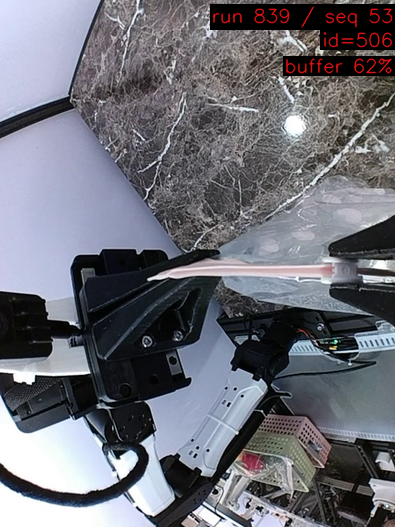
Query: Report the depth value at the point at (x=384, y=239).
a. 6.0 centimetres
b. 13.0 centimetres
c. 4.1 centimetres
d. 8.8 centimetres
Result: a.
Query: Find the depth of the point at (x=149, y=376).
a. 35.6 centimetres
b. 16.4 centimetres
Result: b.
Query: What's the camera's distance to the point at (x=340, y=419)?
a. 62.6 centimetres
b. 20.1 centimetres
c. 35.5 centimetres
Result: a.
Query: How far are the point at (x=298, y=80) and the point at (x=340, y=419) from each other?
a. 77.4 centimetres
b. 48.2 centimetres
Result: a.
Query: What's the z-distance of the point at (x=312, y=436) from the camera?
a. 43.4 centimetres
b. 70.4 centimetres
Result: b.
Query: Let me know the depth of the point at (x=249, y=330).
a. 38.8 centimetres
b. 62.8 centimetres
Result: b.
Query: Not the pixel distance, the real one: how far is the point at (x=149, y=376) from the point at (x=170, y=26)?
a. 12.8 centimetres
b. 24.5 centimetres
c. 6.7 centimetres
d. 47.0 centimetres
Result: d.
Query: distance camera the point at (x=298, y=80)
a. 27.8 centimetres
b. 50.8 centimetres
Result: a.
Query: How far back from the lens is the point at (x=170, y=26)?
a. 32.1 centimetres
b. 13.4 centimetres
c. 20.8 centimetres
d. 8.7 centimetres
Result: a.
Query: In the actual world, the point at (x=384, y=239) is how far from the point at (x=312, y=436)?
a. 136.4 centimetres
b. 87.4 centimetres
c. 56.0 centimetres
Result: b.
